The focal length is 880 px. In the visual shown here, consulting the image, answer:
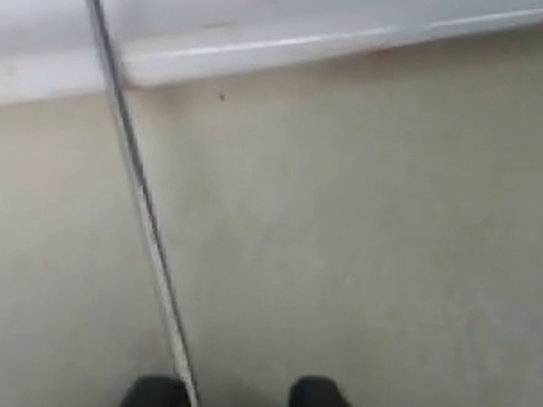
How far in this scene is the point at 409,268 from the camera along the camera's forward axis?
0.140 m

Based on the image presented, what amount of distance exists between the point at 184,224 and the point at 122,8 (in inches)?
1.45

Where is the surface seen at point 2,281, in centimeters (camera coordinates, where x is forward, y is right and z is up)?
(12.9, -4.0, -1.2)

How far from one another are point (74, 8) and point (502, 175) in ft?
0.246

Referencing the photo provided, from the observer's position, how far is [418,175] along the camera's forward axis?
0.145m

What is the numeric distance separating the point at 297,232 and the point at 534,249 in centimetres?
3.9

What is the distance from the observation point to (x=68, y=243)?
0.433ft

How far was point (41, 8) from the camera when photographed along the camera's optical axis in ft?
0.456

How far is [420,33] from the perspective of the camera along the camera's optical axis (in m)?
0.145

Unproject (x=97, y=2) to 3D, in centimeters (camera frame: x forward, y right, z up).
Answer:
(13.8, -2.8, 3.2)

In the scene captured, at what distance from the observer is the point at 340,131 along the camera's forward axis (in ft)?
0.475

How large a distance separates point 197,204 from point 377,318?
0.033 metres

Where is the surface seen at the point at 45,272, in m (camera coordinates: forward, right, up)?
(0.130, -0.034, -0.010)

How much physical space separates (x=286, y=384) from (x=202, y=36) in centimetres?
5.6

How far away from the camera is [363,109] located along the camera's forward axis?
0.146m

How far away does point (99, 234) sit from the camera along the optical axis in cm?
13.3

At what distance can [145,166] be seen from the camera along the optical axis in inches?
5.41

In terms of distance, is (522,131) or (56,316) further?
(522,131)

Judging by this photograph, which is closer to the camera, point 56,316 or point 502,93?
point 56,316
